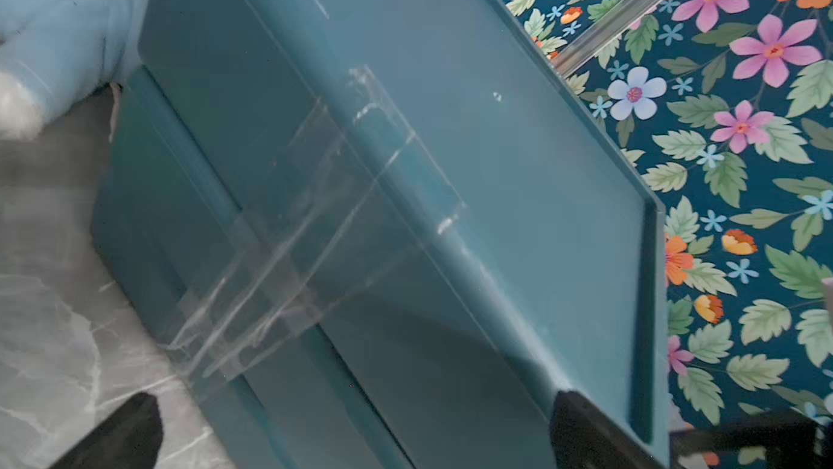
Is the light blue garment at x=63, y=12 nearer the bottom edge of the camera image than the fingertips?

no

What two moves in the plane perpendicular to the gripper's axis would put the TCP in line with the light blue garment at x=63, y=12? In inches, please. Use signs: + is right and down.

-7.3, -2.5

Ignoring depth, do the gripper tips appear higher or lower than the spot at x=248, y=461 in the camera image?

higher

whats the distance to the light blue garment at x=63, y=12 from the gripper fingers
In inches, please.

11.2

